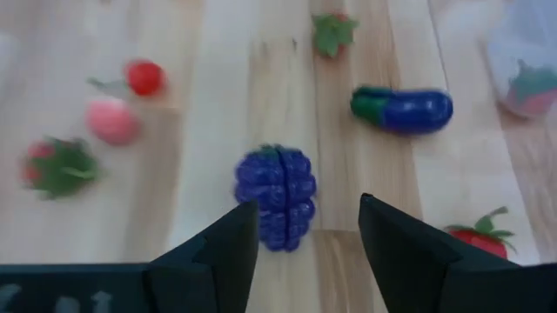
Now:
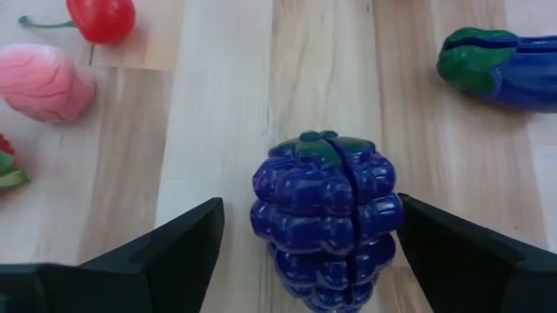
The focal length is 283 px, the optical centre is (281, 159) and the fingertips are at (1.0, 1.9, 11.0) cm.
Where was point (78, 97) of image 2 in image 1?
[129, 128]
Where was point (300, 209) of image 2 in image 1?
[257, 184]
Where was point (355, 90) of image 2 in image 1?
[301, 121]
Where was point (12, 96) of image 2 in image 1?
[94, 126]
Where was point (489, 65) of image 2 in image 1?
[376, 106]
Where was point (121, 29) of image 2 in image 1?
[155, 86]
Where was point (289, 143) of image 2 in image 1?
[254, 151]
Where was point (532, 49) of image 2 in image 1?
[400, 97]
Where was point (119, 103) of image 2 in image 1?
[152, 132]
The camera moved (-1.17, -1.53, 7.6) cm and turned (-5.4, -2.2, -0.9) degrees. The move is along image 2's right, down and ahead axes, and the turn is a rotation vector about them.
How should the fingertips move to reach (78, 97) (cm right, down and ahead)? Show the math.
Match in image 1: (129, 128)
Lens distortion: small
Corrected for the turn = (129, 128) rotated by (5.4, 2.2, 0.9) degrees = (141, 99)
Disparity in x = 141 − 78 = 63 px
Pixels from centre = 141 − 281 = -140 px
Depth = (focal length × move right − pixels from centre × move ahead) / disparity = (283 × (-1.17) − (-140) × 7.6) / 63 = (-331.11 − (-1064)) / 63 = 732.89 / 63 = 11.6 cm
Right of the camera = (x − centre x) × depth / focal length = (78 − 281) × 11.6 / 283 = -8.3 cm
Down from the camera = (y − centre y) × depth / focal length = (97 − 159) × 11.6 / 283 = -2.5 cm
From the fingertips = (right, down, depth) − fingertips = (-8.3, -2.5, 11.6) − (1.0, 1.9, 11.0) = (-9.3, -4.4, 0.6) cm
Between the fingers? no
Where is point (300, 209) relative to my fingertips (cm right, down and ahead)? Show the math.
Match in image 1: (257, 184)
Lens distortion: small
Corrected for the turn = (257, 184) rotated by (5.4, 2.2, 0.9) degrees = (268, 157)
Disparity in y = 157 − 209 = -52 px
Pixels from centre = 157 − 159 = -2 px
Depth = (focal length × move down − pixels from centre × move ahead) / disparity = (283 × (-1.53) − (-2) × 7.6) / (-52) = (-432.99 − (-15.2)) / (-52) = -417.79 / (-52) = 8.0 cm
Right of the camera = (x − centre x) × depth / focal length = (300 − 281) × 8.0 / 283 = 0.5 cm
Down from the camera = (y − centre y) × depth / focal length = (209 − 159) × 8.0 / 283 = 1.4 cm
From the fingertips = (right, down, depth) − fingertips = (0.5, 1.4, 8.0) − (1.0, 1.9, 11.0) = (-0.5, -0.5, -3.0) cm
Between the fingers? maybe
